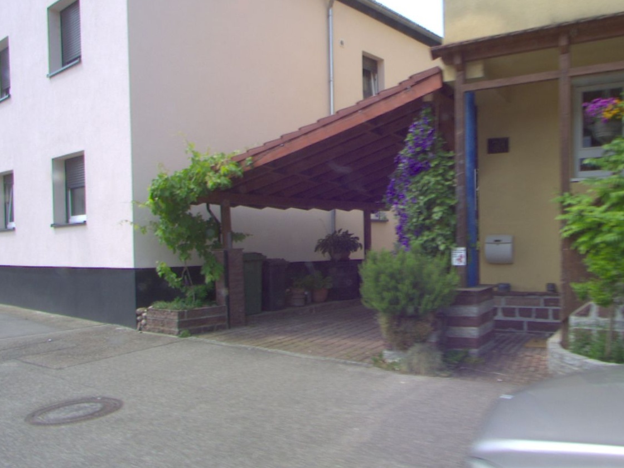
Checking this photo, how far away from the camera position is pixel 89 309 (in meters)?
10.7

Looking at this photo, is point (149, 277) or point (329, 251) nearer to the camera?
point (149, 277)

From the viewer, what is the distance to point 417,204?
261 inches

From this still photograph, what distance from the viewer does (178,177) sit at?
879cm

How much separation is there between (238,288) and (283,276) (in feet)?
3.85

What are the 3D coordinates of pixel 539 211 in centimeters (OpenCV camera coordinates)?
(314, -31, 723)

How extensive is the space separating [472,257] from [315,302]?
5.18m

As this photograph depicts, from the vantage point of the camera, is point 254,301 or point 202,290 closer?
point 202,290

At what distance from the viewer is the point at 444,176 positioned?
6545 millimetres

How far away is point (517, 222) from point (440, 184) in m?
1.72

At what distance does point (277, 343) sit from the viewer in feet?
25.4

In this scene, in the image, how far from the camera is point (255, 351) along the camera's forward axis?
723 cm

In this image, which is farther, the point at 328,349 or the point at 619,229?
the point at 328,349

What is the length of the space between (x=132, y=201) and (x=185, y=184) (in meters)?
1.09

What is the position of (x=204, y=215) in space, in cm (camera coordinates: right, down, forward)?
(-188, -31, 1017)

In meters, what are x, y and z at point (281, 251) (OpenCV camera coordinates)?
(-0.60, 0.36, 11.48)

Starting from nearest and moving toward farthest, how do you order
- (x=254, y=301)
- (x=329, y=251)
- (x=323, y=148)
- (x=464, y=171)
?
(x=464, y=171)
(x=323, y=148)
(x=254, y=301)
(x=329, y=251)

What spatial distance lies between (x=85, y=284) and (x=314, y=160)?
4987mm

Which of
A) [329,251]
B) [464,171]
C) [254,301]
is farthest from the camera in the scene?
[329,251]

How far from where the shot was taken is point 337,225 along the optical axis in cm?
1266

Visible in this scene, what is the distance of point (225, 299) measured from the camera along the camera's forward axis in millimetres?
9300

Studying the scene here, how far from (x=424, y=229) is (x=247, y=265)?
4036mm

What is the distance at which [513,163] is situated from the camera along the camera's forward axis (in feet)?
24.4
